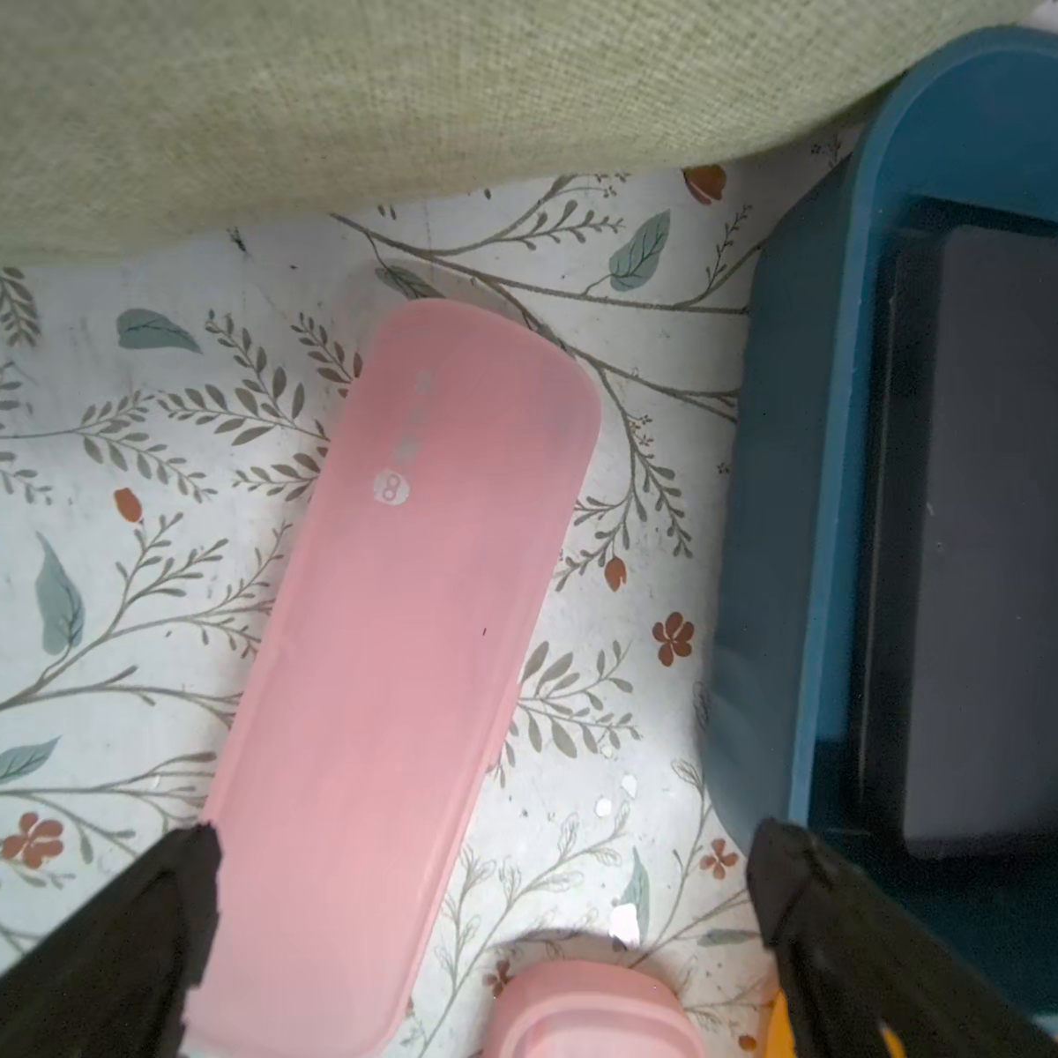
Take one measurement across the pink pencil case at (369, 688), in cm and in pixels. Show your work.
Actual span ≈ 8.1 cm
Edge pixels: (258, 650), (505, 735)
Span in the image = √((505 − 258)² + (735 − 650)²) = 261 px
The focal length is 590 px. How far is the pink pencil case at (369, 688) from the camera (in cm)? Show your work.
Depth = focal length × actual span ÷ span in the image = 590 × 8.1 ÷ 261 = 18.3 cm
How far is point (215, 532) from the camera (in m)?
0.177
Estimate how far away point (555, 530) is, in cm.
19.2
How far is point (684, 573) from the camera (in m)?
0.206
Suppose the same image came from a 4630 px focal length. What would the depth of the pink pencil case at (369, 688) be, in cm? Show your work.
Depth = focal length × actual span ÷ span in the image = 4630 × 8.1 ÷ 261 = 143.7 cm
